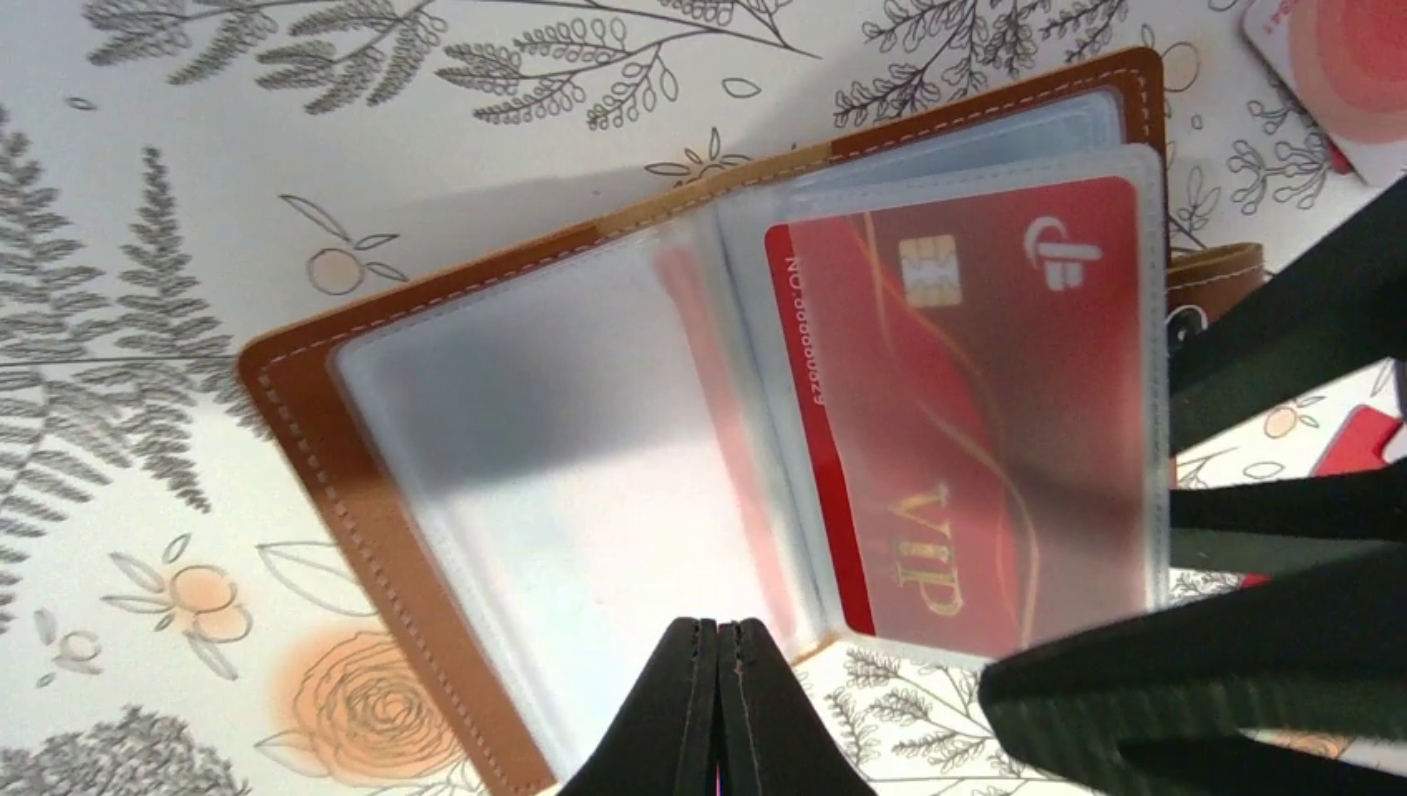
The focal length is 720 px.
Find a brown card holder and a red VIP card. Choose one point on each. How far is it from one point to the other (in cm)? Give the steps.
Brown card holder: at (296, 385), depth ≈ 10.9 cm
Red VIP card: at (959, 299), depth ≈ 10.5 cm
Gap in the image plane ≈ 10.1 cm
Depth gap = 10.9 − 10.5 = 0.4 cm
Distance = √(gap in the image plane² + depth gap²) = √(10.1² + 0.4²) = 10.1 cm
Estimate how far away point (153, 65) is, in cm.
10.6
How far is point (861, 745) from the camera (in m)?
0.18
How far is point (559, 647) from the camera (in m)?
0.13
